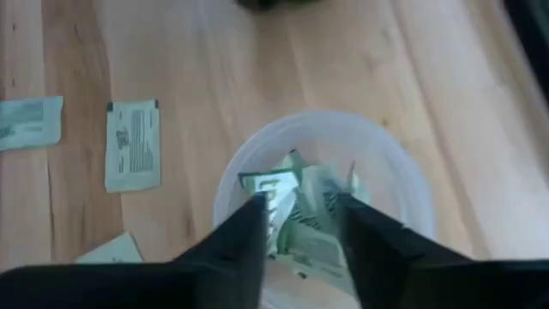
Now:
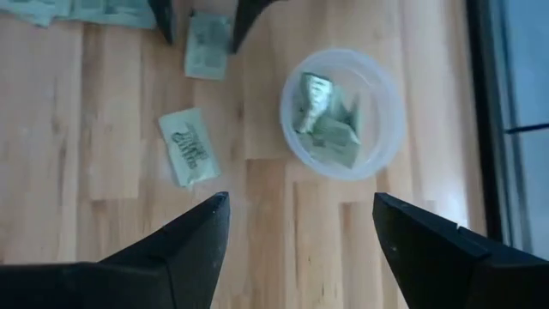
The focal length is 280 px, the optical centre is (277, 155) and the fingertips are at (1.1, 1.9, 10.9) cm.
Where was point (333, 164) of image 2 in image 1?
[330, 289]
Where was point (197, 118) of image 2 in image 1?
[130, 247]
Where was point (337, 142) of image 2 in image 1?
[328, 262]
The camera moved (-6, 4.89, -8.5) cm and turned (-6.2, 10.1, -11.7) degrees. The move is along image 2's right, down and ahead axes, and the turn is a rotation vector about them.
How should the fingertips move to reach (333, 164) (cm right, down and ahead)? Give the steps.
Same point in image 1: (330, 289)
Lens distortion: small
With the camera's turn undone = (330, 289) rotated by (6.2, -10.1, 11.7) degrees = (255, 255)
Parallax in y = 255 - 164 = 91 px
Pixels from centre = 255 - 155 = 100 px
Depth = (focal length * move down - pixels from centre * move ahead) / parallax = (280 * 4.89 - 100 * (-8.5)) / 91 = (1369.2 - (-850)) / 91 = 2219.2 / 91 = 24.4 cm
Right of the camera = (x - centre x) * depth / focal length = (333 - 277) * 24.4 / 280 = 4.9 cm
Down from the camera = (y - centre y) * depth / focal length = (164 - 155) * 24.4 / 280 = 0.8 cm
From the fingertips = (right, down, depth) - fingertips = (4.9, 0.8, 24.4) - (1.1, 1.9, 10.9) = (3.8, -1.1, 13.5) cm
Between the fingers? no
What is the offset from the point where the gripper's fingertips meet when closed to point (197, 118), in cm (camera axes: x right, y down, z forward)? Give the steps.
Same point in image 1: (130, 247)
Lens distortion: small
With the camera's turn undone = (130, 247) rotated by (6.2, -10.1, 11.7) degrees = (50, 184)
Parallax in x = 50 - 197 = -147 px
Pixels from centre = 50 - 277 = -227 px
Depth = (focal length * move right - pixels from centre * move ahead) / parallax = (280 * (-6) - (-227) * (-8.5)) / (-147) = (-1680 - 1929.5) / (-147) = -3609.5 / (-147) = 24.6 cm
Right of the camera = (x - centre x) * depth / focal length = (197 - 277) * 24.6 / 280 = -7.0 cm
Down from the camera = (y - centre y) * depth / focal length = (118 - 155) * 24.6 / 280 = -3.3 cm
From the fingertips = (right, down, depth) - fingertips = (-7.0, -3.3, 24.6) - (1.1, 1.9, 10.9) = (-8.1, -5.2, 13.7) cm
Between the fingers? no
